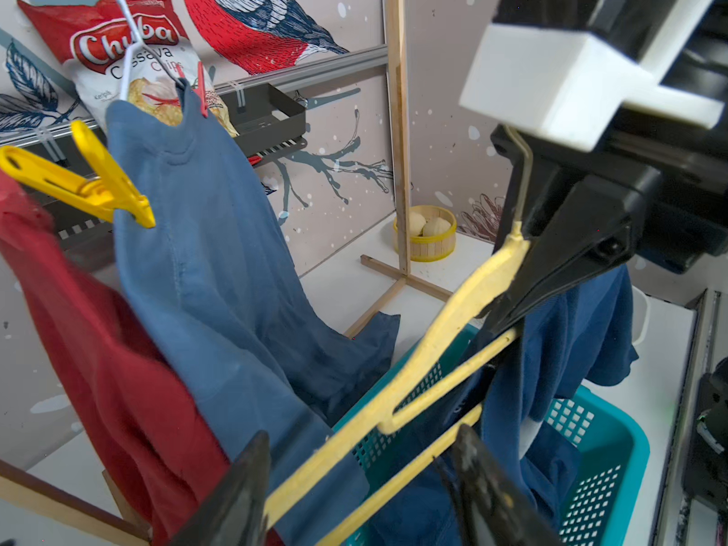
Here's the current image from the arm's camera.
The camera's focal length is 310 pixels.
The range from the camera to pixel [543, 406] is 0.21 m.
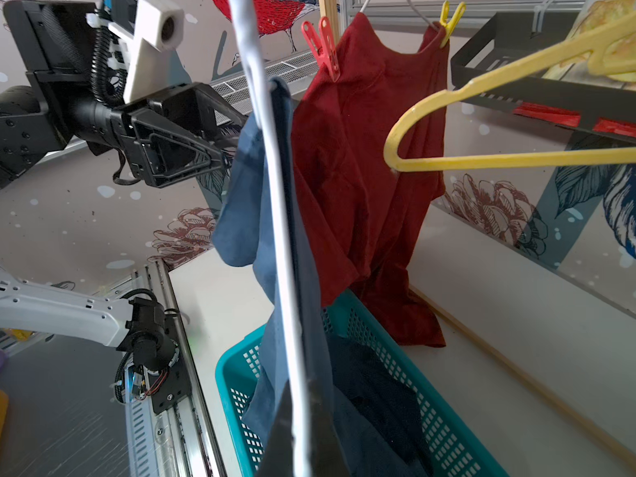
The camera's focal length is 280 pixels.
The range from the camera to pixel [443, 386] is 0.48 m.
